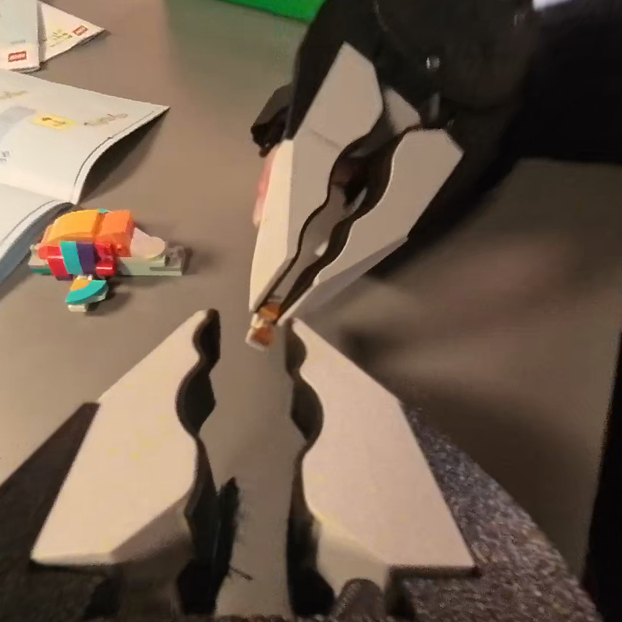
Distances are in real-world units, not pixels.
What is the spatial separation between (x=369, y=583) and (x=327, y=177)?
0.469 ft

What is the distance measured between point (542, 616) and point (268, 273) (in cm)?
13.1

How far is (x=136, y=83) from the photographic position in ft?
1.127

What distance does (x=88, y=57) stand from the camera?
0.367 metres

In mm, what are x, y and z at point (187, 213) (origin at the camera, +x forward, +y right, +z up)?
(251, -77, 57)

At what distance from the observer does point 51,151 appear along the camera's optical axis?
0.257 m

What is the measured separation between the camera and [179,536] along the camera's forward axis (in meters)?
0.061

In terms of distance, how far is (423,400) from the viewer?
187 mm

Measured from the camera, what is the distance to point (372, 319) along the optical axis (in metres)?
0.213

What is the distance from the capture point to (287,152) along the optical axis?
0.541 ft

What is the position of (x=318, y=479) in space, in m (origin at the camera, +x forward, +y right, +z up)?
(0.074, 0.001, -0.031)

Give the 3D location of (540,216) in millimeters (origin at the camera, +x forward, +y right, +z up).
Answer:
(275, 129, 51)

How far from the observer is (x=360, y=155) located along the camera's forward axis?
0.219 meters

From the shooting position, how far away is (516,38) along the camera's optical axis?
0.631 feet
